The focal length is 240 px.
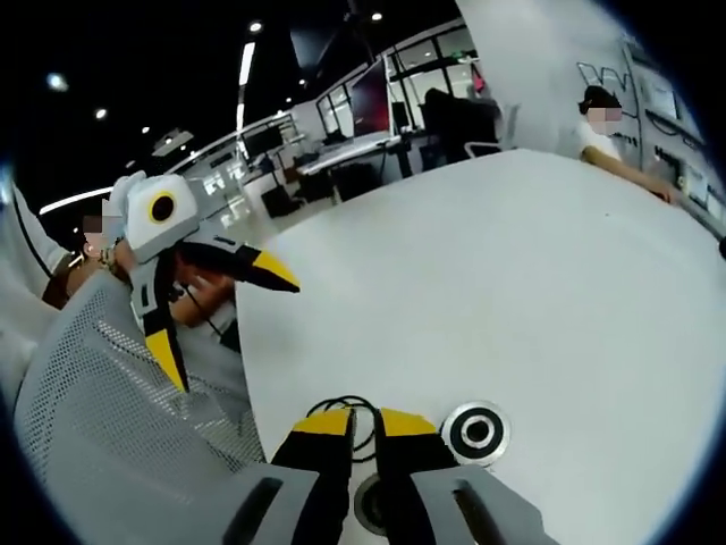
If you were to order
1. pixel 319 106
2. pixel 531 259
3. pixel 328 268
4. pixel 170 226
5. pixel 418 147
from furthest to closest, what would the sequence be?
pixel 319 106
pixel 418 147
pixel 328 268
pixel 531 259
pixel 170 226

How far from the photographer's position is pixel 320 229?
0.442m

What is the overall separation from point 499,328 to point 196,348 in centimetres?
30.5

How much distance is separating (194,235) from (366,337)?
0.193m

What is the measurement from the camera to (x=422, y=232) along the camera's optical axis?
1.096 feet

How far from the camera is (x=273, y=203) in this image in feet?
10.493

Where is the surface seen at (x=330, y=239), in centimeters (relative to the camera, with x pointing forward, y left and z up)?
(39.4, 5.8, 8.4)

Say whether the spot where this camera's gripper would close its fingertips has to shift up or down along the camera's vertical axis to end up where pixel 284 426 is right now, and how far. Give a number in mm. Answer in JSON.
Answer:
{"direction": "down", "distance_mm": 44}

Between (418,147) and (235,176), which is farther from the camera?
(235,176)

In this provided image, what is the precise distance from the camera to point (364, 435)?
14.1 centimetres

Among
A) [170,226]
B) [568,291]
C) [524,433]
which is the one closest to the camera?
[524,433]

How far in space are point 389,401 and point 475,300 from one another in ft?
0.401

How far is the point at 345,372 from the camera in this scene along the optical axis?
0.609 feet

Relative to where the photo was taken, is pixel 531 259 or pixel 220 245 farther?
pixel 531 259

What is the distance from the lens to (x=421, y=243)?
31.0 cm

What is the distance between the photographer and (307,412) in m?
0.164

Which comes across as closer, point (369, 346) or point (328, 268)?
point (369, 346)

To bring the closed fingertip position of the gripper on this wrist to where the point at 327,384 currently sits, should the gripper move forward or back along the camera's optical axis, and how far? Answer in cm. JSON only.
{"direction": "forward", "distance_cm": 5.6}

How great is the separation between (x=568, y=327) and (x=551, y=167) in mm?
683

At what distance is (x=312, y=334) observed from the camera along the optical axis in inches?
9.03

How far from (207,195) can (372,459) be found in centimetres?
509.9

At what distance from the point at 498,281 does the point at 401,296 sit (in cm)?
10.4

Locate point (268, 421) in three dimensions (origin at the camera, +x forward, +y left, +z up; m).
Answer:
(0.162, 0.078, -0.107)

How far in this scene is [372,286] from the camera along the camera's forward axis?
26.4 cm

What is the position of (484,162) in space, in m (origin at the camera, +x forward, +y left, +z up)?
(0.609, -0.374, 0.395)

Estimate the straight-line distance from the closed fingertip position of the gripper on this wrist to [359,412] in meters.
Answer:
0.041

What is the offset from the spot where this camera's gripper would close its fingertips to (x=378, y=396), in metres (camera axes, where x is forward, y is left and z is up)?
(0.037, -0.005, -0.016)
